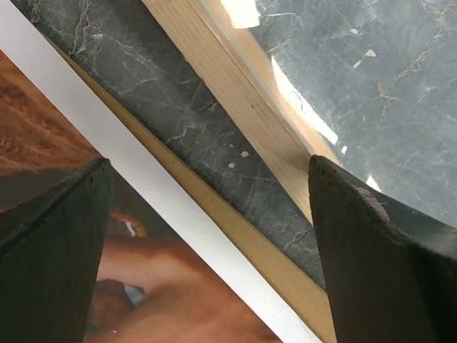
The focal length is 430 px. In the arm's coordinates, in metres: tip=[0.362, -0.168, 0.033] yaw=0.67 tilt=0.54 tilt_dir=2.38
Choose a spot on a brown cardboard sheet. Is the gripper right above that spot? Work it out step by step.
Brown cardboard sheet: at (271, 271)
Going straight down, the gripper lands at: (214, 138)
Error right in the picture ≈ 0.025 m
Error up in the picture ≈ -0.065 m
Picture right, in the arm's axes = (cos(yaw), sin(yaw)) = (cos(0.67), sin(0.67)) = (0.784, 0.621)
Picture up, in the arm's axes = (-sin(yaw), cos(yaw)) = (-0.621, 0.784)
Move = error right * picture right + error up * picture up = 0.025 * (0.784, 0.621) + (-0.065) * (-0.621, 0.784) = (0.060, -0.035) m
Target = tip + move = (0.362, -0.168) + (0.060, -0.035) = (0.422, -0.203) m
Distance to move = sqrt(0.060^2 + (-0.035)^2) = 0.069 m
Lined up (within 0.02 m)? 0.069 >= 0.02, so no
